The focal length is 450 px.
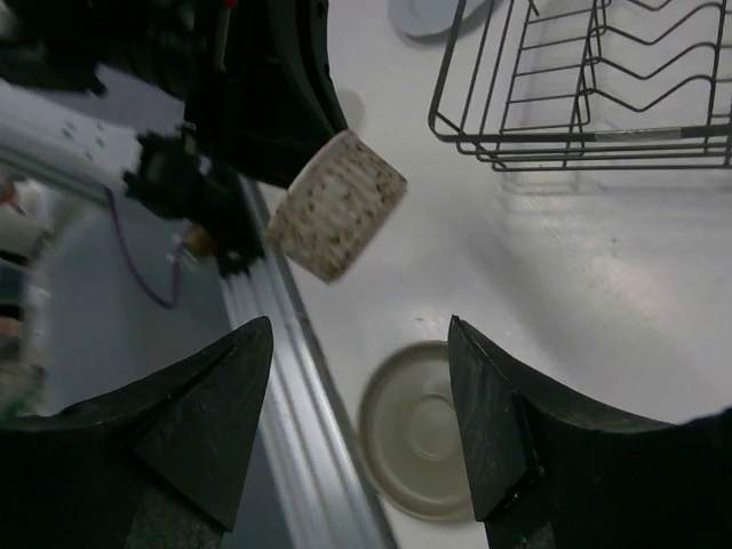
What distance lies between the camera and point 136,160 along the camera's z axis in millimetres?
484

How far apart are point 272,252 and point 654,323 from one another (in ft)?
1.339

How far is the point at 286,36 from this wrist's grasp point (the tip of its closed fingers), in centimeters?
14.8

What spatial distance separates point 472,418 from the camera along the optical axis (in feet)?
0.362

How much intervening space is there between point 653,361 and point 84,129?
559 millimetres

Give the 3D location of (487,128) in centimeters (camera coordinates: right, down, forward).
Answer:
(11.3, -14.4, 45.0)

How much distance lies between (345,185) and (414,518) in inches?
12.13

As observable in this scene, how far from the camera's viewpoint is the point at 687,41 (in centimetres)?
36.9

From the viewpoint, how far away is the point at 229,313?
1.862 ft

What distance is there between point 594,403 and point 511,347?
0.306m

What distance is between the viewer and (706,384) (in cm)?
29.9

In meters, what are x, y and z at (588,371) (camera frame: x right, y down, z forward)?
(0.161, 0.075, 0.338)

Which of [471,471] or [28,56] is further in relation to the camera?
[28,56]

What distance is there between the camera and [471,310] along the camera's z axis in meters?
0.402

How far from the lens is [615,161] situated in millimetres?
374

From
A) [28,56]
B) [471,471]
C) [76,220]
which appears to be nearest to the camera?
[471,471]

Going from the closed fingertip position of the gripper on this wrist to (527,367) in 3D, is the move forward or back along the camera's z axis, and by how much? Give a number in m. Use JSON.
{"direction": "back", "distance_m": 0.050}

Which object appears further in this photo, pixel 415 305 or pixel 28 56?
pixel 415 305

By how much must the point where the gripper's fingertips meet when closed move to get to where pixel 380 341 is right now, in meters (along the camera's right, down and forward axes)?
(0.010, 0.049, 0.294)

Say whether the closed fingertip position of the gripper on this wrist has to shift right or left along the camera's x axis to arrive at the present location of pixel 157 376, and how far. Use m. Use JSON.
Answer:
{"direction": "left", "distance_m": 0.040}

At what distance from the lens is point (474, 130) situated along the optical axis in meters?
0.458

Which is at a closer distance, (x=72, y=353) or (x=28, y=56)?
(x=28, y=56)

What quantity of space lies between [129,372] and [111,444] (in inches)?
26.65

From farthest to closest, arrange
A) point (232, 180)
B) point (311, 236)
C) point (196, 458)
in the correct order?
point (232, 180)
point (311, 236)
point (196, 458)

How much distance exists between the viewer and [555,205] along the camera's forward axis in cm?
39.0

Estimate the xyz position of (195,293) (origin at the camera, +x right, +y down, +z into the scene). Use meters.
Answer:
(-0.248, 0.029, 0.619)
